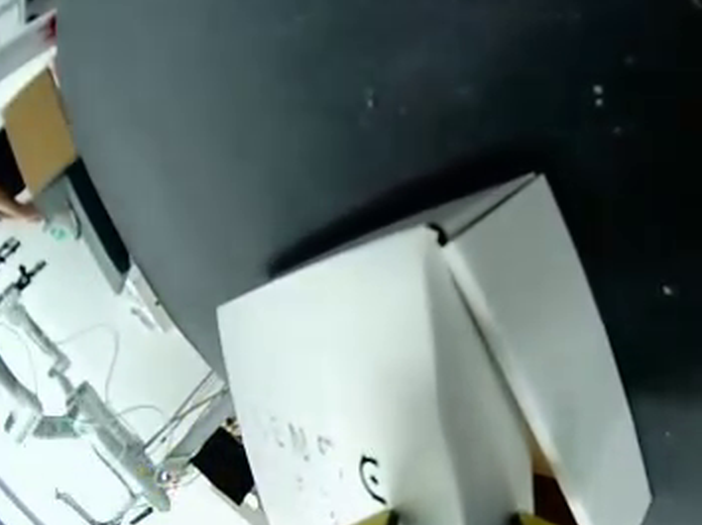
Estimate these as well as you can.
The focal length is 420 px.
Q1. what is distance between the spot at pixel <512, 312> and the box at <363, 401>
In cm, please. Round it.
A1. Somewhere around 5 cm.

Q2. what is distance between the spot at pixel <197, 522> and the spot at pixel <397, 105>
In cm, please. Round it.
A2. Somewhere around 357 cm.

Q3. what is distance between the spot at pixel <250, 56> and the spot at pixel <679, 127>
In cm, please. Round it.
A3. Somewhere around 15 cm.

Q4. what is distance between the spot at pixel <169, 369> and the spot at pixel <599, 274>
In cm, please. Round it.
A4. Somewhere around 343 cm.

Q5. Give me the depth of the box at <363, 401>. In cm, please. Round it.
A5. It's about 11 cm away.

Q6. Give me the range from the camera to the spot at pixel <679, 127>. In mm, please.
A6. The spot at pixel <679, 127> sits about 62 mm away.

